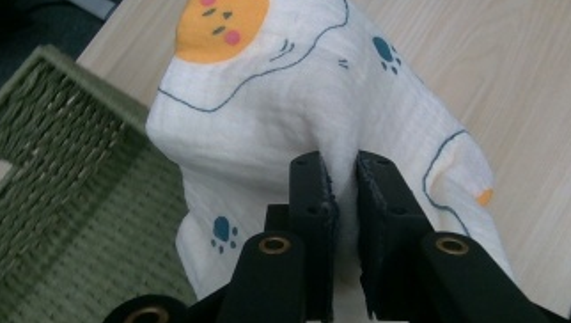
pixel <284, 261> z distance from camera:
0.066m
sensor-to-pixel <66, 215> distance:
0.366m
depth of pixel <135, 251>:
0.338m
